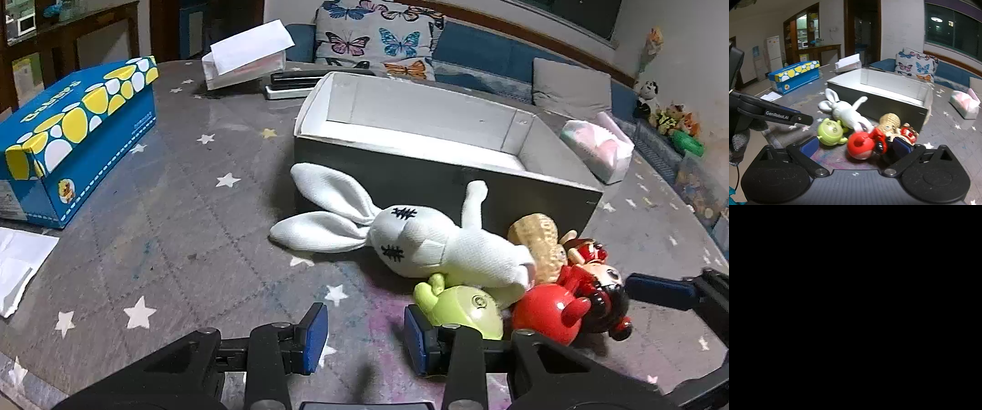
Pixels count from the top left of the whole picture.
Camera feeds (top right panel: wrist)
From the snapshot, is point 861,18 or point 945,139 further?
point 861,18

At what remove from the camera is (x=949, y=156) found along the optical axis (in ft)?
0.202

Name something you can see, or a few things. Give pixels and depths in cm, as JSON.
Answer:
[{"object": "lime-green plastic toy", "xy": [831, 133], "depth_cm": 20.4}]

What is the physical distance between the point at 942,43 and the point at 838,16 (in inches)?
93.29

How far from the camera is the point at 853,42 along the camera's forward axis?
8.100 ft

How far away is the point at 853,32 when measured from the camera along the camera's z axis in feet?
7.673

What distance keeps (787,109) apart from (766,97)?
420mm

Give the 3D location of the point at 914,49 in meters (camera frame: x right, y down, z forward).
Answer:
(1.019, -1.043, 1.671)

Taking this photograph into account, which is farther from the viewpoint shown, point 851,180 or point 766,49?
point 766,49

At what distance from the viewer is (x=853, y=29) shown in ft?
7.473

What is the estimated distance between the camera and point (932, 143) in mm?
215

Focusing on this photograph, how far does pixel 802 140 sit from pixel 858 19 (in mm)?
4224

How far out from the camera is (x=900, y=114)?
24.3cm

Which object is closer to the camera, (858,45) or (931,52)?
(931,52)

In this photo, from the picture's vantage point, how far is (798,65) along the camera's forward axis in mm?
499

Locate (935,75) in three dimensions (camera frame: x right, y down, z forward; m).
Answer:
(1.253, -0.532, 1.487)

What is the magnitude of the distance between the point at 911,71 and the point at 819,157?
1634mm

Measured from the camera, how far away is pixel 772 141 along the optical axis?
0.733 ft
